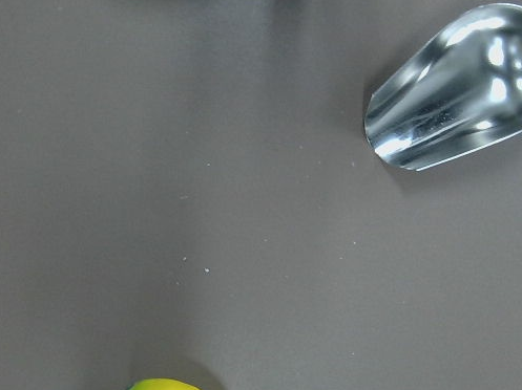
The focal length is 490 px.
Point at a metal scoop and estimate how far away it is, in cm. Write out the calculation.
Position in the image: (486, 78)
Endpoints: (458, 19), (515, 133)
Span in the image = √((515 - 458)² + (133 - 19)²) = 127 px
Physical span ≈ 9.6 cm
Depth = focal length · physical span / span in the image = 490 · 9.6 / 127 = 37.0 cm
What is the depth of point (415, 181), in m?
0.390
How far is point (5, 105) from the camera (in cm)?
37.7
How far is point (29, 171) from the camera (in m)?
0.376
